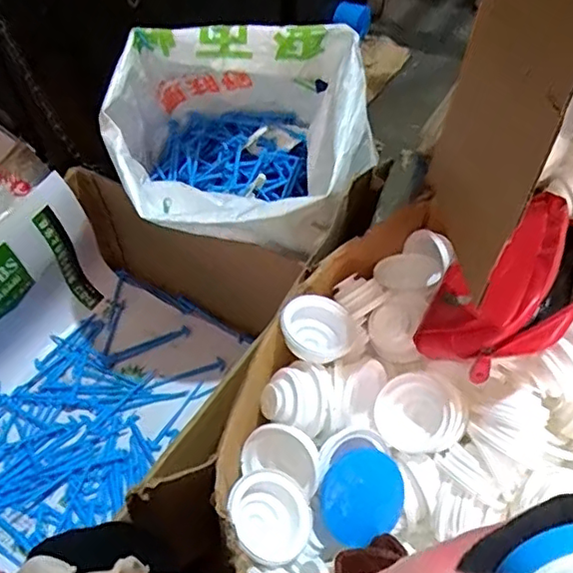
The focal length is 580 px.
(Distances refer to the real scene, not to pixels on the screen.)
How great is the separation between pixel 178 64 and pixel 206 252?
0.356m

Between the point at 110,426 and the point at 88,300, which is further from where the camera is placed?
the point at 88,300

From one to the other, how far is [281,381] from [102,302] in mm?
613

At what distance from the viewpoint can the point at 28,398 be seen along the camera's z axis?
936 millimetres

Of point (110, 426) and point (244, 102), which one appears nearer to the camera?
point (110, 426)

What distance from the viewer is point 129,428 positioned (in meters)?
0.903

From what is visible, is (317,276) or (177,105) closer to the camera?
(317,276)

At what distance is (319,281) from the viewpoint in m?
0.623

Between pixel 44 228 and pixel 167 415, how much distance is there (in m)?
0.353

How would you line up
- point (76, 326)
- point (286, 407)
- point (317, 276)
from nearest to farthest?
point (286, 407), point (317, 276), point (76, 326)

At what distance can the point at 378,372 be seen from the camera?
23.18 inches

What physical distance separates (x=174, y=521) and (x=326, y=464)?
5.46 inches

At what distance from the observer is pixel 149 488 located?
45.1 cm

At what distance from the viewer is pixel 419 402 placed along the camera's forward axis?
591 millimetres

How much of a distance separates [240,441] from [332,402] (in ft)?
0.304

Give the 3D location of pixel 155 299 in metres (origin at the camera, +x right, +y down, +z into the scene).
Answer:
(-0.237, 0.024, 1.051)

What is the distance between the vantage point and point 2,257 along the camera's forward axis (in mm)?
852

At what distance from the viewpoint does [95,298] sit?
1057 millimetres

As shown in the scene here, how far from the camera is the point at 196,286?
1160mm

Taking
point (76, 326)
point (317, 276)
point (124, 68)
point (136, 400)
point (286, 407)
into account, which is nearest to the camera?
point (286, 407)

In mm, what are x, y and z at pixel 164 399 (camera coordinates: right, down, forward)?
(-196, 182, 936)

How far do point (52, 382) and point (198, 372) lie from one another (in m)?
0.238

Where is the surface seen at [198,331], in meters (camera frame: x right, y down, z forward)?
(-0.152, 0.078, 1.003)
